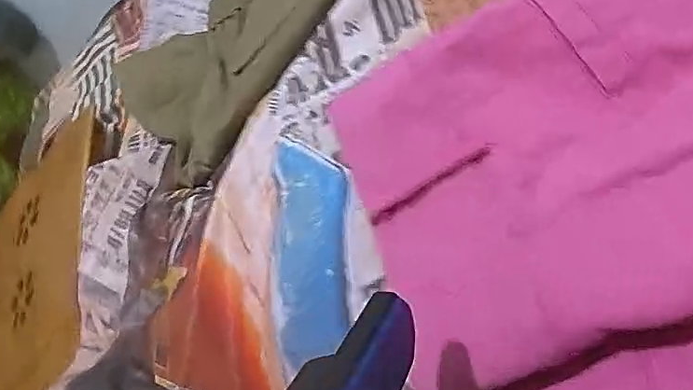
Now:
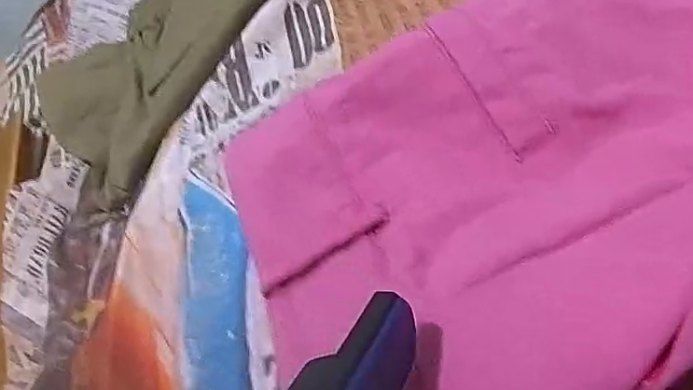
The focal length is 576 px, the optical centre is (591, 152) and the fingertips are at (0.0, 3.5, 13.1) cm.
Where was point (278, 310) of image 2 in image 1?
[384, 235]
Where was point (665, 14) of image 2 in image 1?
out of view
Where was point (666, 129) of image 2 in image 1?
out of view
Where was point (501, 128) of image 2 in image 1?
[594, 71]
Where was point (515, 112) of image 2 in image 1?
[607, 56]
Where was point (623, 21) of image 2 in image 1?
out of view
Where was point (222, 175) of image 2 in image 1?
[318, 134]
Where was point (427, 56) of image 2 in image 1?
[522, 13]
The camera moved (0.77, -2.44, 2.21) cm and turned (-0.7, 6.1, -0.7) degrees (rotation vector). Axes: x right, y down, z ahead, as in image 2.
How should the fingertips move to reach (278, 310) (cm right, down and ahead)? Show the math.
Same point in image 1: (384, 235)
Lens distortion: too large to triangulate
Depth by eye ≈ 15.4 cm
Right of the camera ≈ -9.7 cm
Down from the camera ≈ 4.9 cm
From the fingertips = (right, down, depth) - fingertips = (-9.7, 4.9, 15.4) - (0.0, 3.5, 13.1) = (-9.7, 1.4, 2.3) cm
Is that point where the fingertips would close? no
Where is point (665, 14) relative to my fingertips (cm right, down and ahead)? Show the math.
Same point in image 1: out of view, so can't triangulate
Depth by eye ≈ 22.7 cm
Right of the camera ≈ 3.0 cm
Down from the camera ≈ -5.6 cm
From the fingertips = (right, down, depth) - fingertips = (3.0, -5.6, 22.7) - (0.0, 3.5, 13.1) = (3.0, -9.1, 9.6) cm
Is that point where the fingertips would close? no
